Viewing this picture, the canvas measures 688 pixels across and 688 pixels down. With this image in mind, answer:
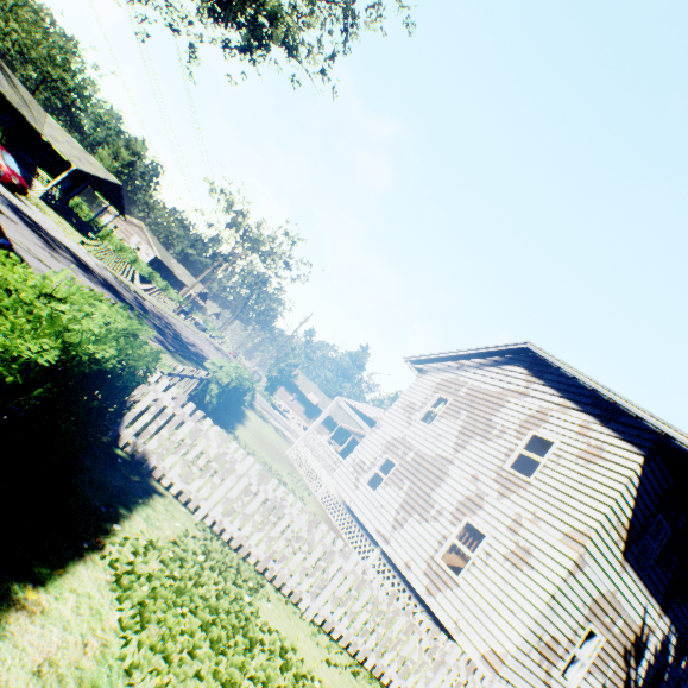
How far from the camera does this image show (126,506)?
5054 millimetres

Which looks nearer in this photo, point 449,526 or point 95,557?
point 95,557

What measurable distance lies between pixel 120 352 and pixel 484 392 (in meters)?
13.7

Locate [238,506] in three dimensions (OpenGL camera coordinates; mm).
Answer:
(-1770, -2747, -6401)

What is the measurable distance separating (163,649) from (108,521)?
1668 mm

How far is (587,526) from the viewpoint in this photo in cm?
932

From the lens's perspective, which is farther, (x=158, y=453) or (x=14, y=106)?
(x=14, y=106)

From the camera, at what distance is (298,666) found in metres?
4.94

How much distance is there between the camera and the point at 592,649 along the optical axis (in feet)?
32.7

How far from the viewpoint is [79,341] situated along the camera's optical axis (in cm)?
321

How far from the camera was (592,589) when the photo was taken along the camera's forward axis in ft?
31.1

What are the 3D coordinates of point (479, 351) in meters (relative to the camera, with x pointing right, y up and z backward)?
(5.84, -0.34, -16.26)

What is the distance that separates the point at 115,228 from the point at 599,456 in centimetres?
7764

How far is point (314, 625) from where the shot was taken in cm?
635

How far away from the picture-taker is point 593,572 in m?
9.41

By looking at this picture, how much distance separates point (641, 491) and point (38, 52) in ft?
329

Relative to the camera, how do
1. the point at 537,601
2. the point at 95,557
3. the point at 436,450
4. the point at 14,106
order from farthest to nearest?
the point at 14,106, the point at 436,450, the point at 537,601, the point at 95,557

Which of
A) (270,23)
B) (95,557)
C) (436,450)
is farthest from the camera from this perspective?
(270,23)

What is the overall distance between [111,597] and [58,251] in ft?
66.0

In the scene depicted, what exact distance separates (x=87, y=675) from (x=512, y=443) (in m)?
12.2

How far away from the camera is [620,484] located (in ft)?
31.2

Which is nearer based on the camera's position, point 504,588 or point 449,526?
point 504,588

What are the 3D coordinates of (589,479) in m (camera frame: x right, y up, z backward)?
(6.61, -3.65, -10.08)
